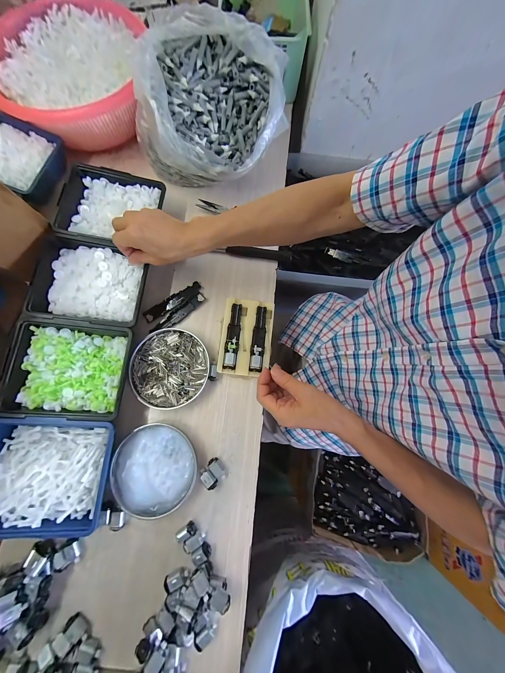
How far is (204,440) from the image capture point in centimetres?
37.5

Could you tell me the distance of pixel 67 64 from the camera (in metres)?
0.448

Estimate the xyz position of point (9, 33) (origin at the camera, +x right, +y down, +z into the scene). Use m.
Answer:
(-0.502, -0.626, 0.452)

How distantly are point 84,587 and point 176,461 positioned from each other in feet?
0.719

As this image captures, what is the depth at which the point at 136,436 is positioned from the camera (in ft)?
1.154

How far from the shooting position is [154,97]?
34.3 cm

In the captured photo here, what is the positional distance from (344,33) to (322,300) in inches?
18.91

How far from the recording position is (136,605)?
1.072 feet

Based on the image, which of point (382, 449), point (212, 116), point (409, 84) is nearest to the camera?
point (382, 449)

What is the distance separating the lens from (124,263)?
38.6 centimetres

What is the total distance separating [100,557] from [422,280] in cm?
59.8

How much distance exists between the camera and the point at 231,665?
0.312 m

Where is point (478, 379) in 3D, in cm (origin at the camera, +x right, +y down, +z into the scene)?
(20.6, 3.9, 19.9)

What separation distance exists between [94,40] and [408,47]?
621mm

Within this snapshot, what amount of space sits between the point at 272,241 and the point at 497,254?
0.244m

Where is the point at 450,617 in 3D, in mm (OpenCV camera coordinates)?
(1124, 1598, 1240)

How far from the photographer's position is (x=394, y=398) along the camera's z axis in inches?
11.98

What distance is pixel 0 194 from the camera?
29.9 cm

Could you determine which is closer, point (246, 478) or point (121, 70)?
point (246, 478)

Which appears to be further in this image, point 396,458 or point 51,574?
point 51,574

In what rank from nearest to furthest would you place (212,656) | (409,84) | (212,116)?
(212,656)
(212,116)
(409,84)

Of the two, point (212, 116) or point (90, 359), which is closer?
point (90, 359)

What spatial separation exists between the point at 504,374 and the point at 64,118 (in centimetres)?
74.5
